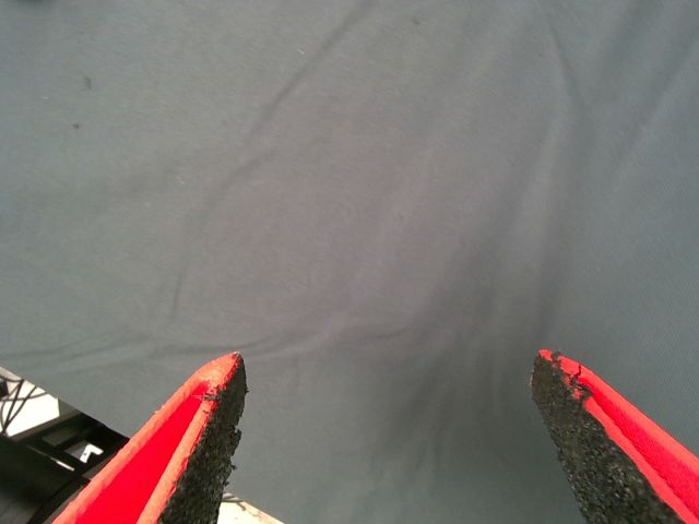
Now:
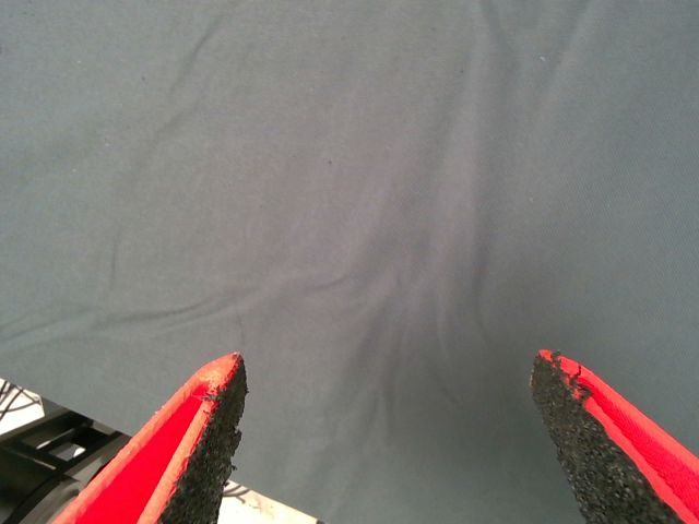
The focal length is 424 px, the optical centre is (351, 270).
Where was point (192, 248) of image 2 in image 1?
[256, 288]
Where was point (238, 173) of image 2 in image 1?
[309, 219]
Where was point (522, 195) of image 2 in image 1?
[589, 264]
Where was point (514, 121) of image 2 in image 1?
[588, 191]
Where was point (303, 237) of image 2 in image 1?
[367, 287]
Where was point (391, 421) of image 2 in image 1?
[437, 472]
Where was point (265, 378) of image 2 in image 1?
[316, 419]
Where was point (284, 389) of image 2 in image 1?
[333, 431]
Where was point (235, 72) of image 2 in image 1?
[315, 123]
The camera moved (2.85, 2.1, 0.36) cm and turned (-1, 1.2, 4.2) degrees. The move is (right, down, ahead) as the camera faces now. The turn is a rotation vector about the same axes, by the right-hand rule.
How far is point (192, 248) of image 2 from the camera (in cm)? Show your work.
Same point in image 1: (256, 288)
Lens distortion: small
Without the rotation = (256, 288) rotated by (1, -1.2, -4.2) degrees = (248, 288)
Disparity in x = 248 - 192 = 56 px
Pixels from centre = 248 - 351 = -103 px
Depth = (focal length × move right - pixels from centre × move ahead) / disparity = (424 × 2.85 - (-103) × 0.36) / 56 = (1208.4 - (-37.08)) / 56 = 1245.48 / 56 = 22.2 cm
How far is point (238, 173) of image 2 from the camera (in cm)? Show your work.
Same point in image 1: (309, 219)
Lens distortion: small
Without the rotation = (309, 219) rotated by (1, -1.2, -4.2) degrees = (296, 215)
Disparity in x = 296 - 238 = 58 px
Pixels from centre = 296 - 351 = -55 px
Depth = (focal length × move right - pixels from centre × move ahead) / disparity = (424 × 2.85 - (-55) × 0.36) / 58 = (1208.4 - (-19.8)) / 58 = 1228.2 / 58 = 21.2 cm
